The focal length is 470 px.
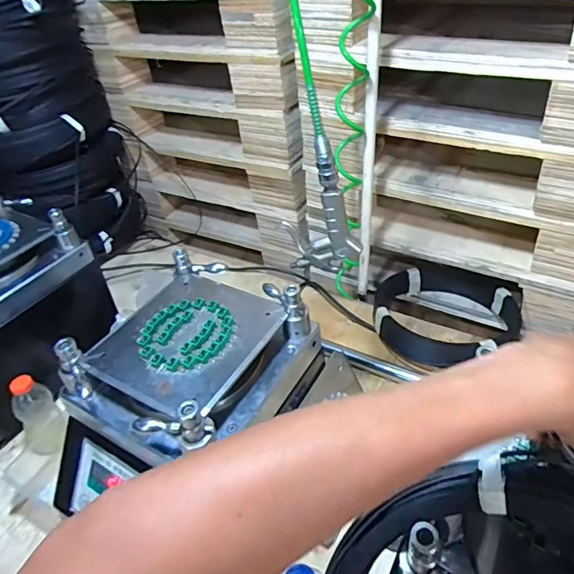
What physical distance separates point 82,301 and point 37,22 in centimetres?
54.0

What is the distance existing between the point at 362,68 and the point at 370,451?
0.617 metres

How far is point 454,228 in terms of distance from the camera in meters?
0.976

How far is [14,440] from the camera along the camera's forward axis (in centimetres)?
81.0

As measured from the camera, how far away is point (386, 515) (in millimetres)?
359

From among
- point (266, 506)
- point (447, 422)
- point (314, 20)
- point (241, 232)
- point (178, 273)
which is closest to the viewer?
point (266, 506)

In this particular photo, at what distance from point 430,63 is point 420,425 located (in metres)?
0.617

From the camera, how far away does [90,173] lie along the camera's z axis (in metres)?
1.060

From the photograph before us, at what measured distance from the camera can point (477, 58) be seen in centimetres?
65.6

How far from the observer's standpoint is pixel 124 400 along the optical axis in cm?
54.2

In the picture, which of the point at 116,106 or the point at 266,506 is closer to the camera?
the point at 266,506

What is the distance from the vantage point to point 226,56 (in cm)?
91.5

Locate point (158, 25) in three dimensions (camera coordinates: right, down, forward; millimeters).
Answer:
(-325, -666, 1138)

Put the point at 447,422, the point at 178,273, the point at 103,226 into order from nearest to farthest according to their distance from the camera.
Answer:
the point at 447,422 < the point at 178,273 < the point at 103,226

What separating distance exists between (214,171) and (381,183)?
2.055 feet

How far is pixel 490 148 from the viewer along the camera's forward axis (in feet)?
2.379

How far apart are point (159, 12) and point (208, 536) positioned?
123.1cm

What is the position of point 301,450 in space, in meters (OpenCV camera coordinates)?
(0.008, 0.076, 0.240)

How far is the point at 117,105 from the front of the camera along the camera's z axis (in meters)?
1.152

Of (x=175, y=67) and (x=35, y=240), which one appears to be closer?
(x=35, y=240)

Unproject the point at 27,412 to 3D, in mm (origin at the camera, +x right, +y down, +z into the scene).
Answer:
(-373, 173, 750)

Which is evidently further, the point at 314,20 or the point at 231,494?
the point at 314,20

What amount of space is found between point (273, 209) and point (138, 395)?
0.695 m
